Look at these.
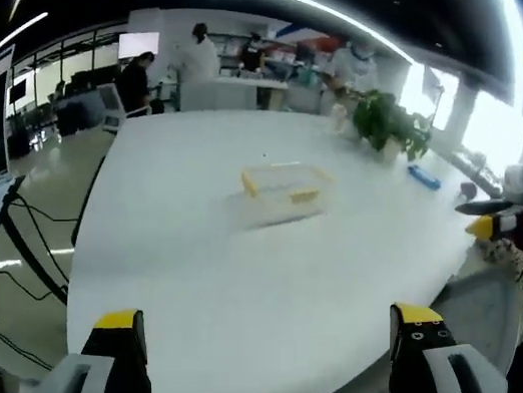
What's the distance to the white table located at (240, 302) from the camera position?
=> 266 millimetres
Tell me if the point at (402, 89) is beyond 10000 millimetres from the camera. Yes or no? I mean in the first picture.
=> no
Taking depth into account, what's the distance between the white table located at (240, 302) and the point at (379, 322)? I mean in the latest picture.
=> 219 millimetres
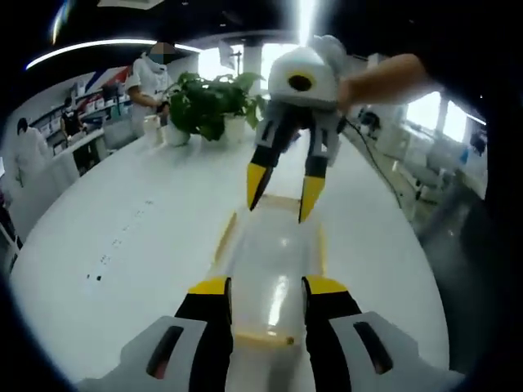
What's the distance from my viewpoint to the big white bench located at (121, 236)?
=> 239 millimetres
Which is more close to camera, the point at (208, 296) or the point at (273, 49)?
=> the point at (208, 296)
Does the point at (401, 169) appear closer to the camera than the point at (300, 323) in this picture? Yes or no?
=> no
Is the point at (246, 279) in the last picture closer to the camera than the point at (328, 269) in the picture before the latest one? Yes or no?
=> yes
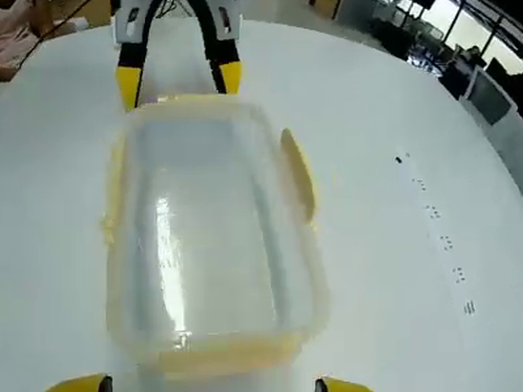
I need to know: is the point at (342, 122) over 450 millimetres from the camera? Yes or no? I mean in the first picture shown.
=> yes
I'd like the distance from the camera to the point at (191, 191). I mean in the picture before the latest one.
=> 369 millimetres
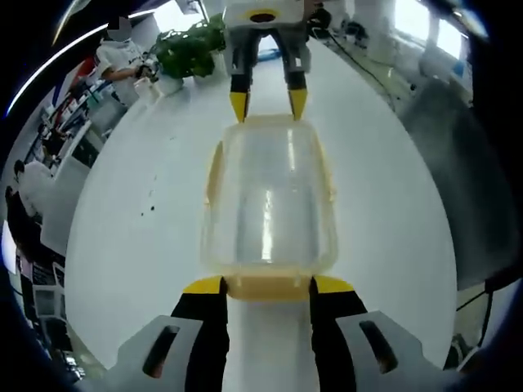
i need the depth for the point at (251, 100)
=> 417 millimetres
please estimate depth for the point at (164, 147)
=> 388 millimetres
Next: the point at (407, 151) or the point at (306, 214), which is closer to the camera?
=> the point at (306, 214)
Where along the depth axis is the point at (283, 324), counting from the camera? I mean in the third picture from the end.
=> 160 millimetres
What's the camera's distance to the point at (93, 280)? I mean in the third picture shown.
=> 168 millimetres
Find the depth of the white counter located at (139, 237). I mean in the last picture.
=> 274 millimetres
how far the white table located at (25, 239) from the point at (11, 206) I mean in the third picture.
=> 48 millimetres
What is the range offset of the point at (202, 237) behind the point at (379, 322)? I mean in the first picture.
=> 104 millimetres
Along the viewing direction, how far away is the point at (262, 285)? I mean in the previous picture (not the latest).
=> 200 millimetres
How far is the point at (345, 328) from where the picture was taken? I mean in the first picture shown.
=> 244 millimetres
